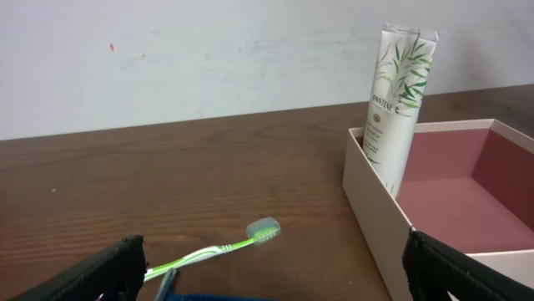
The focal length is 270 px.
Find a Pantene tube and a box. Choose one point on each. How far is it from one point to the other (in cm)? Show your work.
Pantene tube: at (406, 42), depth ≈ 24.4 cm
Box: at (464, 201), depth ≈ 35.0 cm
Difference in the image plane ≈ 20.9 cm
Depth difference = 35.0 - 24.4 = 10.6 cm
Total distance = sqrt(difference in the image plane^2 + depth difference^2) = sqrt(20.9^2 + 10.6^2) = 23.4 cm
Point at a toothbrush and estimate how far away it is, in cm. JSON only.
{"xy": [264, 229], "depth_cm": 31.7}
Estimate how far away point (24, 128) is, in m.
0.568
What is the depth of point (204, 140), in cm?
52.9
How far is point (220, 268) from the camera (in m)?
0.285
